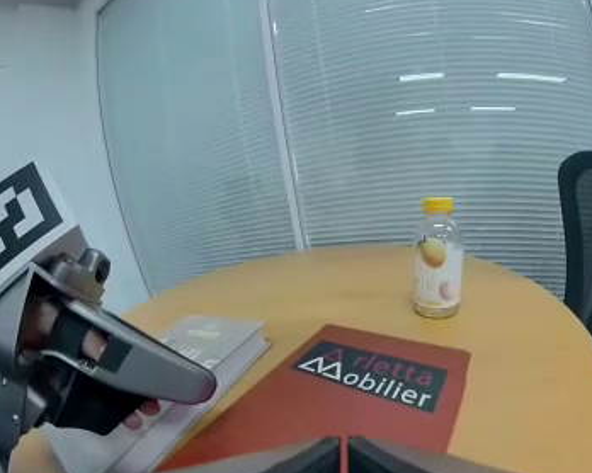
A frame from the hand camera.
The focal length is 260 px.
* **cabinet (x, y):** Not in view
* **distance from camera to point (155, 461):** 159 mm
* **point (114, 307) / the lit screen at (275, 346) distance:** Lit screen not visible
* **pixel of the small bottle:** (436, 259)
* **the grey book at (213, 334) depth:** 326 mm
